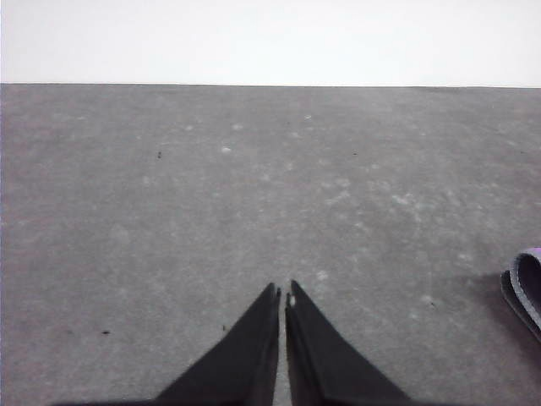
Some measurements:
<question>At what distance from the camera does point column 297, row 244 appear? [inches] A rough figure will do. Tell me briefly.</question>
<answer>The distance between the lens and point column 297, row 244 is 13 in.</answer>
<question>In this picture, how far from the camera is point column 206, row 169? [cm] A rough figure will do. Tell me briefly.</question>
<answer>The depth of point column 206, row 169 is 43 cm.</answer>
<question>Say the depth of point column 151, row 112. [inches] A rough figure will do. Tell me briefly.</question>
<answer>Seen from the camera, point column 151, row 112 lies at a depth of 23 in.</answer>
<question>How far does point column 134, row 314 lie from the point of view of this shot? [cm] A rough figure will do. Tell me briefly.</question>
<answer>Point column 134, row 314 appears at a camera distance of 26 cm.</answer>
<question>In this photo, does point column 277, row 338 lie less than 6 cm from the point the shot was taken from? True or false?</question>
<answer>false</answer>
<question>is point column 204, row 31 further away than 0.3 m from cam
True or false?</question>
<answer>true</answer>
